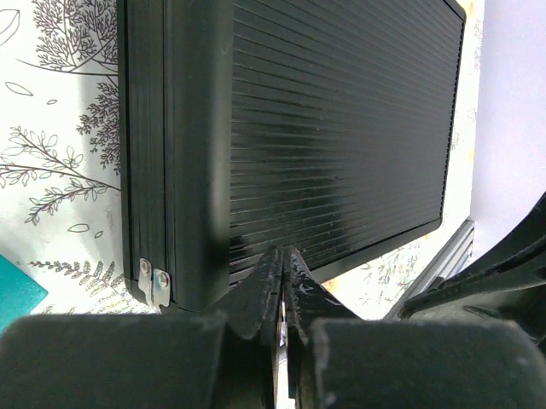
Relative to the camera, the spot at pixel column 516, row 316 sits at a depth of 214 mm.
In the depth comparison of the spot at pixel column 251, row 17 and the spot at pixel column 328, row 375, the closer one is the spot at pixel column 328, row 375.
The camera's distance to the spot at pixel column 544, row 334 comes out to 204 mm.
Going straight from the spot at pixel column 251, row 17 to the spot at pixel column 328, row 375 covers 134 mm.
Depth-wise, of the spot at pixel column 470, row 240 and the spot at pixel column 81, row 196, the nearer is the spot at pixel column 81, row 196.
Measured from the camera, the spot at pixel column 212, row 75 is 127 mm away.
